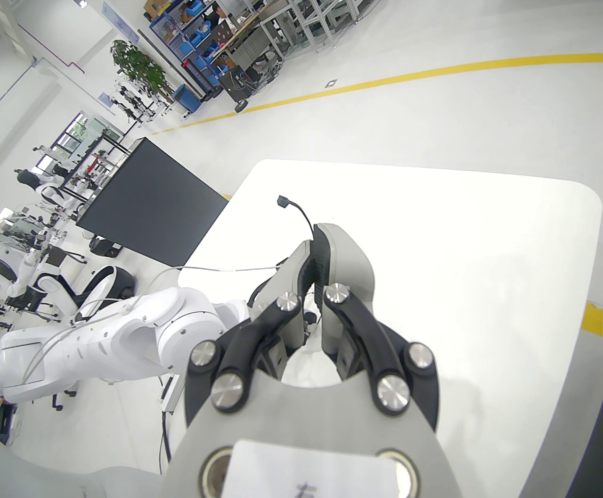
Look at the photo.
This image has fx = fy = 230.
Quick one: depth of pixel x=237, y=10? -> 12.2 ft
Which one is closer up, pixel x=423, y=135 or pixel x=87, y=123? -> pixel x=423, y=135
Tell me if pixel x=225, y=101 is nearer to the camera than 24 ft. -> yep
Camera distance of pixel x=459, y=162? -> 4.2 ft
Pixel x=136, y=403 or pixel x=411, y=63, which one's closer? -> pixel x=136, y=403
Taking depth into account, what's the distance between pixel x=423, y=135 and pixel x=136, y=403? -> 10.1 ft
